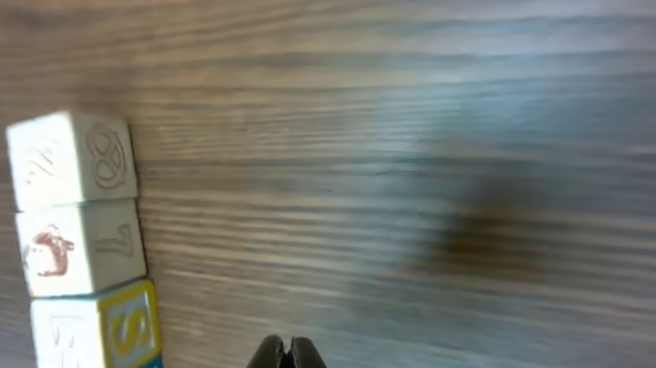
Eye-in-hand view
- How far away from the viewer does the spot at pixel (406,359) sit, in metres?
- Roughly 0.138m.
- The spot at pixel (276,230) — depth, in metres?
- Somewhere near 0.148m.
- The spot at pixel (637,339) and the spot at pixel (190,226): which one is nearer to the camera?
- Closer: the spot at pixel (637,339)
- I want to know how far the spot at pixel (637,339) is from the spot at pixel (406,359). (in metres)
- It's about 0.061m.
